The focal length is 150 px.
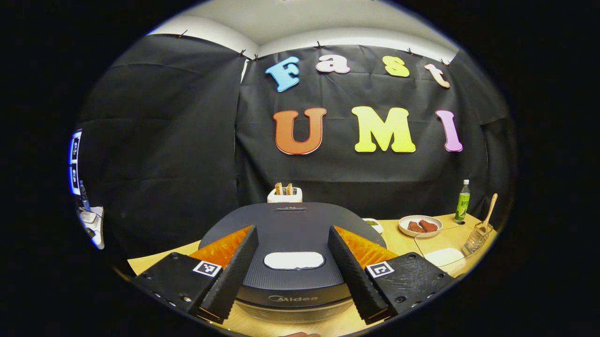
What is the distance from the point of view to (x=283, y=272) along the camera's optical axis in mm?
98

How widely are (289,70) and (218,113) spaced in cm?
57.4

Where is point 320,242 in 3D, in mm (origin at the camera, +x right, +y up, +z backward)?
(23, -90, -146)

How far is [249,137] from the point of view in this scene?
86.2 centimetres

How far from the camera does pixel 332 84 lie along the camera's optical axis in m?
0.739

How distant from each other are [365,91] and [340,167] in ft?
1.729

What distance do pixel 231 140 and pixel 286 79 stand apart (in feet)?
1.926

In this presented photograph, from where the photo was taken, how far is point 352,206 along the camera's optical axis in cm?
71.3

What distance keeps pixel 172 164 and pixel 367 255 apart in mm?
892

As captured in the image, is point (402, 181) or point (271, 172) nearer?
point (402, 181)

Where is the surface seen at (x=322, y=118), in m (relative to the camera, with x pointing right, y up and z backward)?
(0.125, 0.321, -0.757)

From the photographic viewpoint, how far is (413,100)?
0.573m

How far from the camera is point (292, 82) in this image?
0.813 m

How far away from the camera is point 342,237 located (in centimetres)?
12.4

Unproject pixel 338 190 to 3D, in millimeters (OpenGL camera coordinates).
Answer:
(196, -116, -734)

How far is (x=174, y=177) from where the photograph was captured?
0.594m

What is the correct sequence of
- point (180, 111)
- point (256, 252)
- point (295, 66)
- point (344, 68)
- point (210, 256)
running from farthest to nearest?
1. point (295, 66)
2. point (344, 68)
3. point (180, 111)
4. point (256, 252)
5. point (210, 256)

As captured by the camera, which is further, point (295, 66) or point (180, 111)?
point (295, 66)

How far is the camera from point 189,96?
1.975ft

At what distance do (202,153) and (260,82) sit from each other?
68.3 centimetres

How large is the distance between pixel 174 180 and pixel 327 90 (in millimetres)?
1038

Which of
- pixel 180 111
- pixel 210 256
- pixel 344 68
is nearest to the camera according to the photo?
pixel 210 256

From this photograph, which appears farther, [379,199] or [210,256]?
[379,199]
